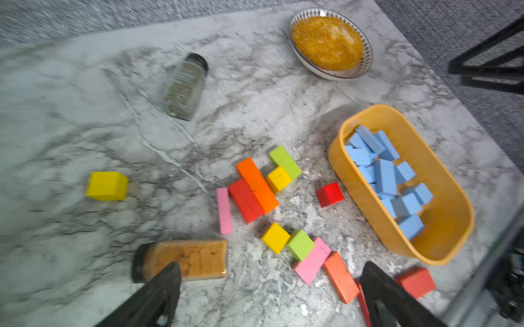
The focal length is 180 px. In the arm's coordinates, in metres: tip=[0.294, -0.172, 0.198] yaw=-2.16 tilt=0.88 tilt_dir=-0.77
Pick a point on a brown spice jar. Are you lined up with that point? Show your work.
Brown spice jar: pixel (201, 257)
Spot straight below the gripper: (240, 255)
Offset right in the picture ≈ -0.049 m
Offset up in the picture ≈ 0.000 m
Picture right, in the arm's axes = (cos(yaw), sin(yaw)) = (cos(-2.16), sin(-2.16)) = (-0.556, -0.831)
Picture up, in the arm's axes = (-sin(yaw), cos(yaw)) = (0.831, -0.556)
Move = offset right * picture right + offset up * picture up = -0.049 * (-0.556, -0.831) + 0.000 * (0.831, -0.556) = (0.027, 0.041) m
Goal = tip + move = (0.294, -0.172) + (0.027, 0.041) = (0.321, -0.131) m
Length of the move = sqrt(0.027^2 + 0.041^2) = 0.049 m
Lined up (within 0.02 m)? 0.049 >= 0.02, so no
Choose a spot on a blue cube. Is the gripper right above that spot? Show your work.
Blue cube: pixel (390, 154)
Spot straight below the gripper: (240, 255)
Offset right in the picture ≈ 0.279 m
Offset up in the picture ≈ 0.165 m
Picture right, in the arm's axes = (cos(yaw), sin(yaw)) = (cos(-2.16), sin(-2.16)) = (-0.556, -0.831)
Picture up, in the arm's axes = (-sin(yaw), cos(yaw)) = (0.831, -0.556)
Move = offset right * picture right + offset up * picture up = 0.279 * (-0.556, -0.831) + 0.165 * (0.831, -0.556) = (-0.018, -0.324) m
Goal = tip + move = (0.294, -0.172) + (-0.018, -0.324) = (0.276, -0.496) m
Length of the move = sqrt((-0.018)^2 + (-0.324)^2) = 0.324 m
Lined up (within 0.02 m)? 0.324 >= 0.02, so no
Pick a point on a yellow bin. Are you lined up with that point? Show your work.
Yellow bin: pixel (448, 217)
Spot straight below the gripper: (240, 255)
Offset right in the picture ≈ 0.341 m
Offset up in the picture ≈ 0.052 m
Picture right, in the arm's axes = (cos(yaw), sin(yaw)) = (cos(-2.16), sin(-2.16)) = (-0.556, -0.831)
Picture up, in the arm's axes = (-sin(yaw), cos(yaw)) = (0.831, -0.556)
Move = offset right * picture right + offset up * picture up = 0.341 * (-0.556, -0.831) + 0.052 * (0.831, -0.556) = (-0.146, -0.312) m
Goal = tip + move = (0.294, -0.172) + (-0.146, -0.312) = (0.148, -0.484) m
Length of the move = sqrt((-0.146)^2 + (-0.312)^2) = 0.344 m
Lined up (within 0.02 m)? 0.344 >= 0.02, so no
